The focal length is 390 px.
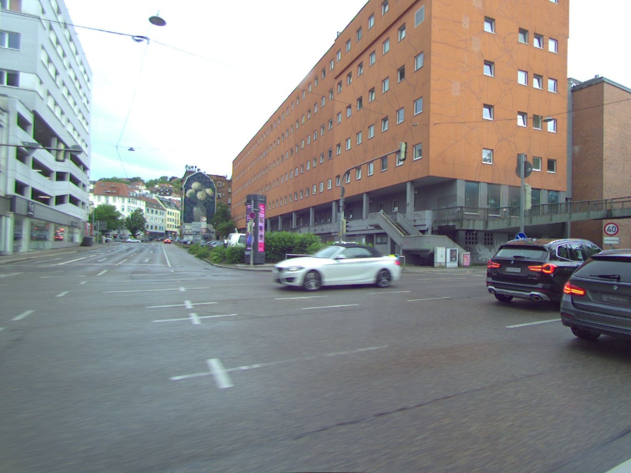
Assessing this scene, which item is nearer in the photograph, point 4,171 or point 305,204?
point 4,171

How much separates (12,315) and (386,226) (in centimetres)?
2905

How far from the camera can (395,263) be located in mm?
13262

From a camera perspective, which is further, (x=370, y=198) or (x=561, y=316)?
(x=370, y=198)

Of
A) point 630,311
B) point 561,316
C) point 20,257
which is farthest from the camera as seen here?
point 20,257

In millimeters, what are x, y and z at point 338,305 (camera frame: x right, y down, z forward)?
(524, 1485, 8641)

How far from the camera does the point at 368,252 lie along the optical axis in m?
13.3

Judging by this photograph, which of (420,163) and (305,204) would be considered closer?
(420,163)

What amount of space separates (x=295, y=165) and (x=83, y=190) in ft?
111

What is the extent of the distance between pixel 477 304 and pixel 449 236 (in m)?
26.3

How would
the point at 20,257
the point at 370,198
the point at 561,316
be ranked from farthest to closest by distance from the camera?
the point at 370,198 → the point at 20,257 → the point at 561,316

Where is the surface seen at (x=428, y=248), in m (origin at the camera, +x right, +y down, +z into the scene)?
(8.71, 0.87, 29.67)

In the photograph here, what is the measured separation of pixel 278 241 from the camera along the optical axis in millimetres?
29562

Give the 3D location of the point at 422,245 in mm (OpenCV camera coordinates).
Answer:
(8287, 662, 29659)

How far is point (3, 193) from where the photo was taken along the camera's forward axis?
104ft

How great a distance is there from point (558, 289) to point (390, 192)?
3942cm

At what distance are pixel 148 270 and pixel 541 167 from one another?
37.3m

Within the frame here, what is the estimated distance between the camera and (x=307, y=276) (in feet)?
41.0

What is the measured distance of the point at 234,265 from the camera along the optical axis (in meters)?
25.2

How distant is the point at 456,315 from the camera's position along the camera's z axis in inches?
304

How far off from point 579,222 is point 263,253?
119 ft

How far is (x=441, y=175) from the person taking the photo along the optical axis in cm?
3413

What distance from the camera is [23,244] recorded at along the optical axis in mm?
35793
